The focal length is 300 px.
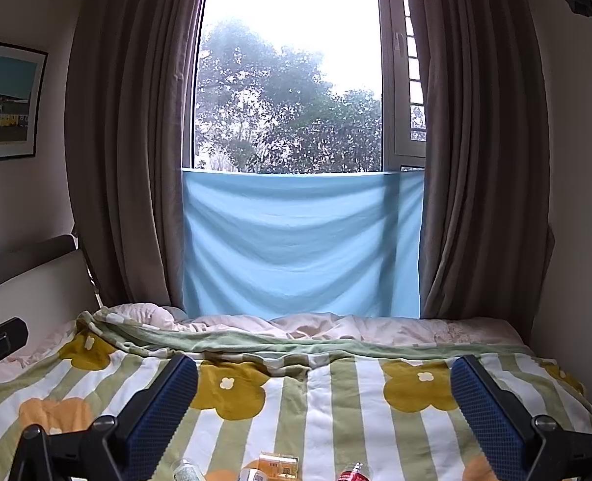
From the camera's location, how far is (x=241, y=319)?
1070 mm

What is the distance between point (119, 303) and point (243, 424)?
0.930 metres

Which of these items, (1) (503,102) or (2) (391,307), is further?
(2) (391,307)

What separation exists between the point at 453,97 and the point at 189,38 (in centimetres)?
107.7

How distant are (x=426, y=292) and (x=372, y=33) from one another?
1192 millimetres

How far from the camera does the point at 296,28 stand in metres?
1.142

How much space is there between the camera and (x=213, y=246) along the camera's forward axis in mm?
1329

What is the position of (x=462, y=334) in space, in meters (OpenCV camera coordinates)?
(0.622, 0.342, 0.964)

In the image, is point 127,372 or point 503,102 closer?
point 127,372

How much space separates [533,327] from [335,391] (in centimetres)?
97.1

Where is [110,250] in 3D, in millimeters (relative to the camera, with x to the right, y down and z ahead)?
(-844, 23, 1185)

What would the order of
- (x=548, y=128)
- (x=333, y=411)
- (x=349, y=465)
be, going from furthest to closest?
(x=548, y=128) > (x=333, y=411) > (x=349, y=465)

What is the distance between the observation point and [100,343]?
83.8cm

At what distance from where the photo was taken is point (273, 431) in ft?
2.019

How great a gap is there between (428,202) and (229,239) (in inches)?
33.35

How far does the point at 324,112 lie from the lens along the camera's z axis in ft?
4.014

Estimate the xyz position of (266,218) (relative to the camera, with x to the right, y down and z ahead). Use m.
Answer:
(-0.127, -0.096, 1.287)

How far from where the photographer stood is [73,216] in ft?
3.705

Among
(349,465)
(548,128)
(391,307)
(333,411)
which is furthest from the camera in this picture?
(391,307)

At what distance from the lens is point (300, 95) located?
121.6 cm

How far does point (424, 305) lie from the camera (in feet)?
3.741

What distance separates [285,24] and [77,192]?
1.206m
